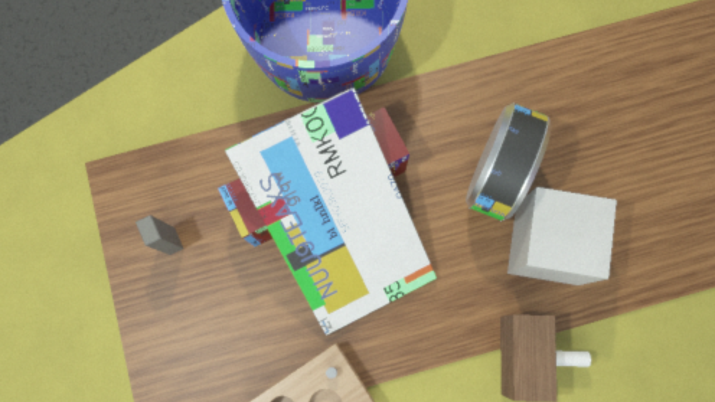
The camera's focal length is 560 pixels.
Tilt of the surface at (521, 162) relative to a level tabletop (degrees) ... 15°
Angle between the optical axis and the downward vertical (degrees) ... 13°
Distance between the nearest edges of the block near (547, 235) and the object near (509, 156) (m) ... 0.007 meters
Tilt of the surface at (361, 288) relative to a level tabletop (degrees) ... 29°
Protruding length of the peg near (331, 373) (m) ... 0.010 meters
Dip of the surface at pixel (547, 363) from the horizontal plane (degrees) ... 0°
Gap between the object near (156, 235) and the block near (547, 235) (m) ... 0.266 meters
